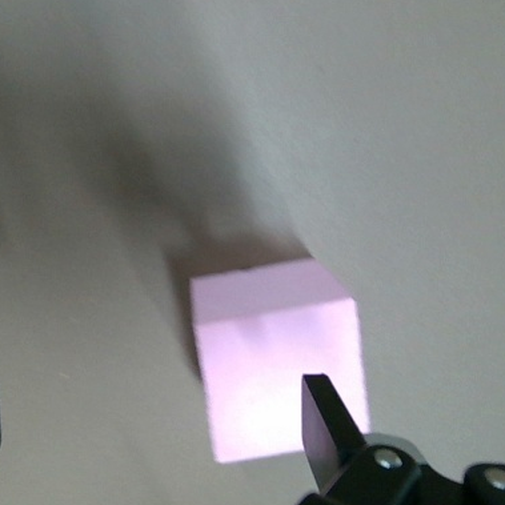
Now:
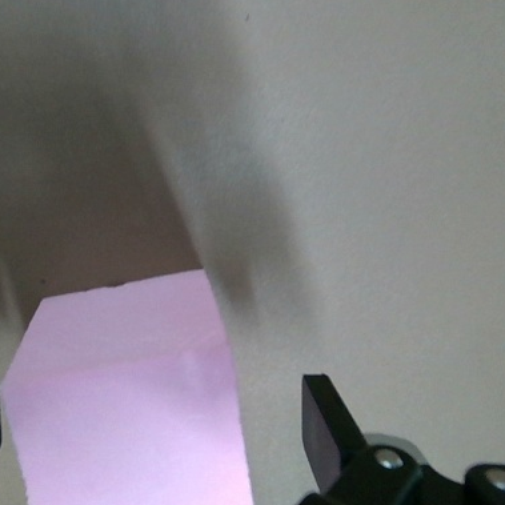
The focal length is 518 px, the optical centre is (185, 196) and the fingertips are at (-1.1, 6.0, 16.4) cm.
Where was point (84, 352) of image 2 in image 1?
[245, 308]
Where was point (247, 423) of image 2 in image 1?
[365, 357]
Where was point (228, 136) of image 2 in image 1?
[316, 158]
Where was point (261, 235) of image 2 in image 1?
[349, 229]
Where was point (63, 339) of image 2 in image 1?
[224, 299]
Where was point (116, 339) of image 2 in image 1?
[266, 301]
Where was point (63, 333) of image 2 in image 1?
[222, 297]
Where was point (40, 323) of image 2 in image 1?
[199, 292]
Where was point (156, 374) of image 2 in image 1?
[303, 321]
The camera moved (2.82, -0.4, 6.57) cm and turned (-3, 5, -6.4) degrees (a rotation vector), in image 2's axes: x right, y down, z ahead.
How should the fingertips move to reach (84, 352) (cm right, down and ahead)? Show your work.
In image 1: (245, 308)
Lens distortion: small
With the camera's turn undone = (245, 308) rotated by (3, -5, 6.4) degrees = (188, 283)
Parallax in x = 188 − 84 = 104 px
Pixels from centre = 188 − 185 = 3 px
Depth = (focal length × move right − pixels from centre × move ahead) / parallax = (518 × 2.82 − 3 × 6.57) / 104 = (1460.76 − 19.71) / 104 = 1441.05 / 104 = 13.9 cm
Right of the camera = (x − centre x) × depth / focal length = (84 − 185) × 13.9 / 518 = -2.7 cm
Down from the camera = (y − centre y) × depth / focal length = (352 − 196) × 13.9 / 518 = 4.2 cm
From the fingertips = (right, down, depth) − fingertips = (-2.7, 4.2, 13.9) − (-1.1, 6.0, 16.4) = (-1.6, -1.8, -2.5) cm
Between the fingers? no
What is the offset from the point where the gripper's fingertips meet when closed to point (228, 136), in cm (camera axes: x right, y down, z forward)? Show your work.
In image 1: (316, 158)
Lens distortion: small
With the camera's turn undone = (316, 158) rotated by (3, -5, 6.4) degrees = (274, 144)
Parallax in x = 274 − 228 = 46 px
Pixels from centre = 274 − 185 = 89 px
Depth = (focal length × move right − pixels from centre × move ahead) / parallax = (518 × 2.82 − 89 × 6.57) / 46 = (1460.76 − 584.73) / 46 = 876.03 / 46 = 19.0 cm
Right of the camera = (x − centre x) × depth / focal length = (228 − 185) × 19.0 / 518 = 1.6 cm
Down from the camera = (y − centre y) × depth / focal length = (136 − 196) × 19.0 / 518 = -2.2 cm
From the fingertips = (right, down, depth) − fingertips = (1.6, -2.2, 19.0) − (-1.1, 6.0, 16.4) = (2.7, -8.2, 2.6) cm
Between the fingers? no
